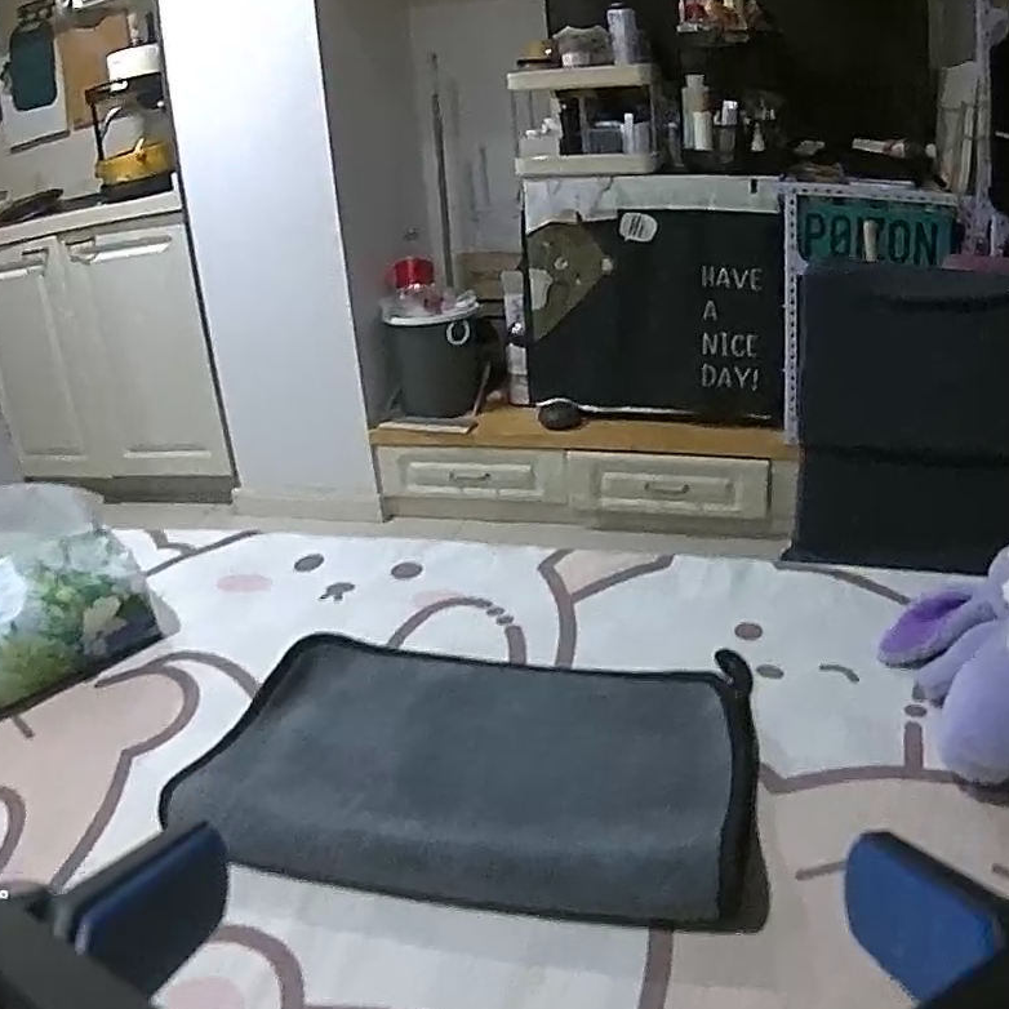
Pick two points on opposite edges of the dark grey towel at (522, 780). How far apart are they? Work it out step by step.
True size ≈ 30.0 cm
Endpoints: (194, 765), (753, 792)
Size in pixels = √((753 - 194)² + (792 - 765)²) = 560 px
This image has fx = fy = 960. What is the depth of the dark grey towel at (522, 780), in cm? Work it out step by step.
Depth = focal length · true size / size in pixels = 960 · 30.0 / 560 = 51.4 cm
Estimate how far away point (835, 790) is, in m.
0.485
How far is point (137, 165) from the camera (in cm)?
213.4
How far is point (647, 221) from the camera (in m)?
1.995
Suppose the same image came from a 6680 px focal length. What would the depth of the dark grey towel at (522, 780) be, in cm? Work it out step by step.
Depth = focal length · true size / size in pixels = 6680 · 30.0 / 560 = 357.9 cm
